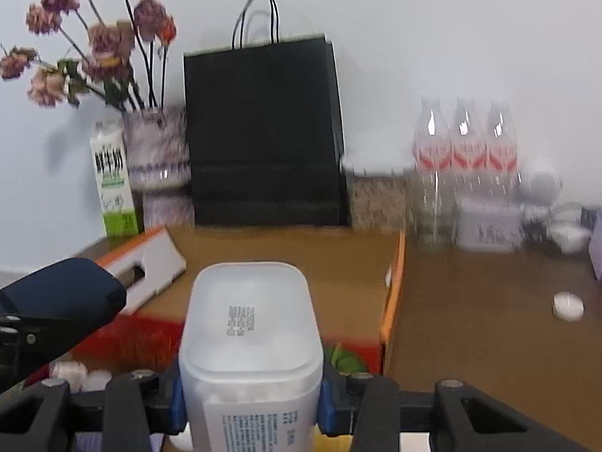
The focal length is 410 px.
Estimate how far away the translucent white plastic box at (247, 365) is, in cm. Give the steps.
True span ~ 3.7 cm
Opposite edges: (178, 366), (323, 364)
Span in the image = sqrt((323 - 178)**2 + (366 - 364)**2) = 145 px
Depth = focal length * true span / span in the image = 410 * 3.7 / 145 = 10.5 cm
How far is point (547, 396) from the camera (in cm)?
27.3
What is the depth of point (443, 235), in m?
0.591
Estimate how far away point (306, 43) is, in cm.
56.5
